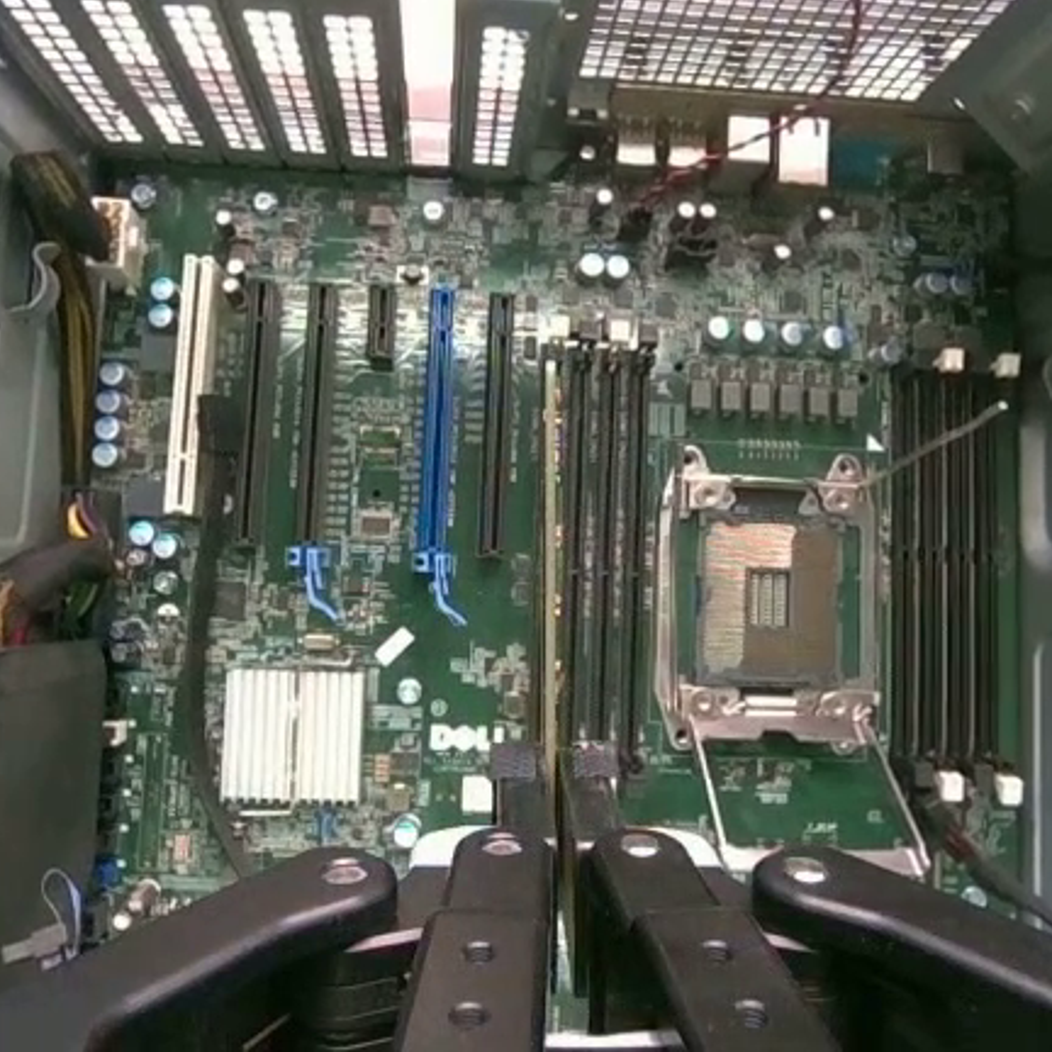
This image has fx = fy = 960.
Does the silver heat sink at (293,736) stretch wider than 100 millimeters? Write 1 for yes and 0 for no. 0
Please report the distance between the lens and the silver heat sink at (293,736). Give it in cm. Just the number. 30.9
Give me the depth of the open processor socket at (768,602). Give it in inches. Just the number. 12.9
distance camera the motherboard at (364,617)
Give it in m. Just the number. 0.321
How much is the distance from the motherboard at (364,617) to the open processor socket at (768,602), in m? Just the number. 0.138
